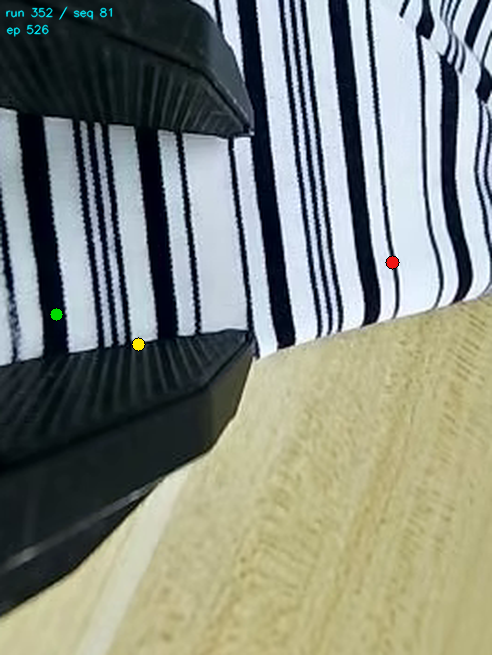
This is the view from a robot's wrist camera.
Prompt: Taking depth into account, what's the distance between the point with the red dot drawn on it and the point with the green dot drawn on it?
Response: about 7 cm

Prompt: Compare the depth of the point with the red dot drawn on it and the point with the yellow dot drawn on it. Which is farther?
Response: the point with the red dot drawn on it

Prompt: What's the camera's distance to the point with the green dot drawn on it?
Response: about 9 cm

